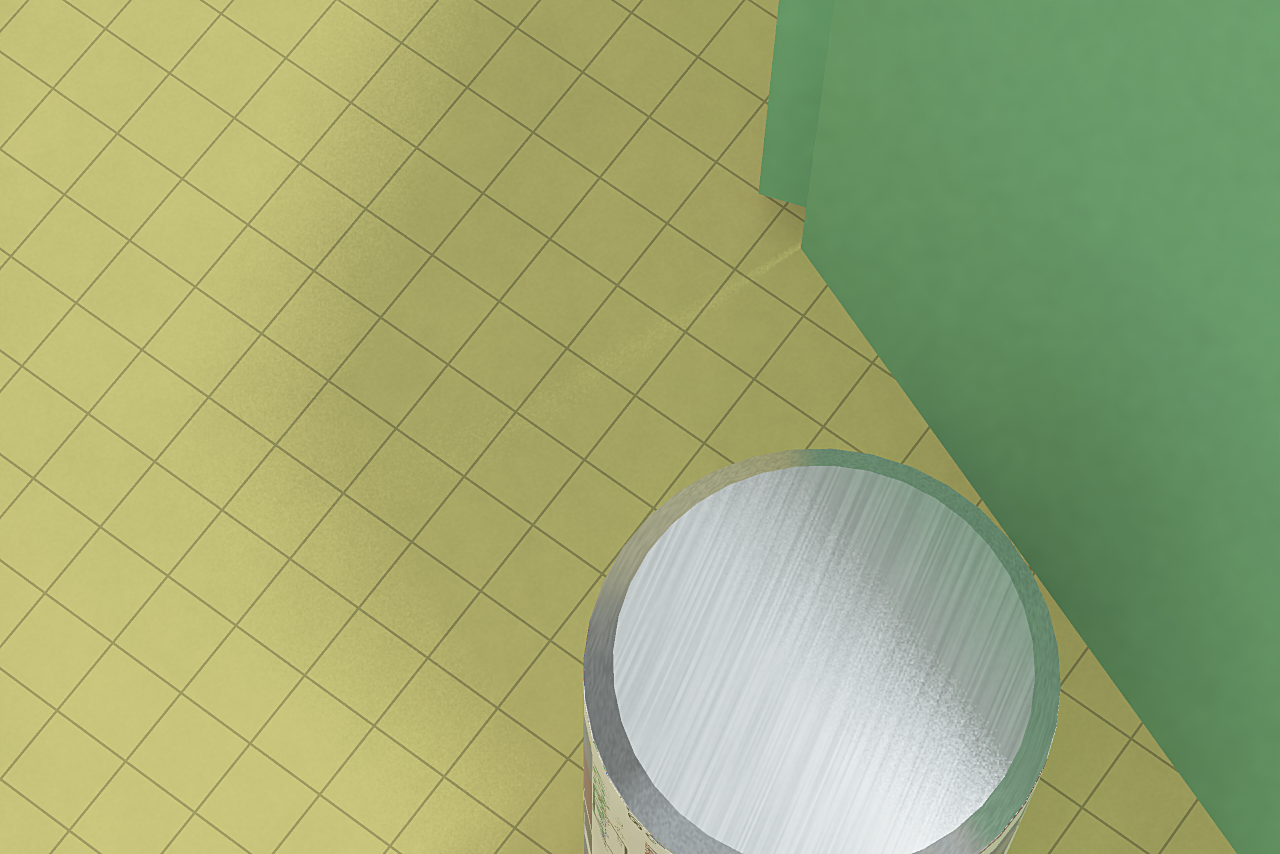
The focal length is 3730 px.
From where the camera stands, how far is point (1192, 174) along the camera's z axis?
48.4 cm

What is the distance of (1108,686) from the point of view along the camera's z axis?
2.094 ft

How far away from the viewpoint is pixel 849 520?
519 millimetres

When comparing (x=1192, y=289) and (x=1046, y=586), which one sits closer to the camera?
(x=1192, y=289)

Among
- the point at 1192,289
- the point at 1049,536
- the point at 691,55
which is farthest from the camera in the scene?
the point at 691,55

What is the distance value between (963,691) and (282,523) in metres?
0.174

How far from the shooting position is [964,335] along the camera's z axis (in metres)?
0.608

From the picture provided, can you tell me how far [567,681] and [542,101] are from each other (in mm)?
109

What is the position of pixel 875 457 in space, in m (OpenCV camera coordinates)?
(0.033, 0.004, 0.526)

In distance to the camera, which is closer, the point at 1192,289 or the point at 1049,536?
the point at 1192,289

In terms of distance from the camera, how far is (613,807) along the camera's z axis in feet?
1.707

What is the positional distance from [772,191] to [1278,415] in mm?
177

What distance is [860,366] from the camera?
65.8 cm

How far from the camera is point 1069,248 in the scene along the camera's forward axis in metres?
0.541

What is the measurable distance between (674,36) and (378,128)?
0.057 m

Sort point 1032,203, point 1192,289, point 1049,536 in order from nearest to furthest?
point 1192,289 → point 1032,203 → point 1049,536

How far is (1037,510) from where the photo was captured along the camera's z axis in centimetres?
62.4

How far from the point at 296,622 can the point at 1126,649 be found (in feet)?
0.464

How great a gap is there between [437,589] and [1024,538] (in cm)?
10.1

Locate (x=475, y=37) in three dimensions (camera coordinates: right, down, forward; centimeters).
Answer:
(-3.0, -7.1, 68.0)

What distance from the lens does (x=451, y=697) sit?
0.636m

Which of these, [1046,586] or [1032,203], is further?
[1046,586]

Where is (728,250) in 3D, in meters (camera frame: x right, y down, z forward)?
(0.016, -0.032, 0.665)
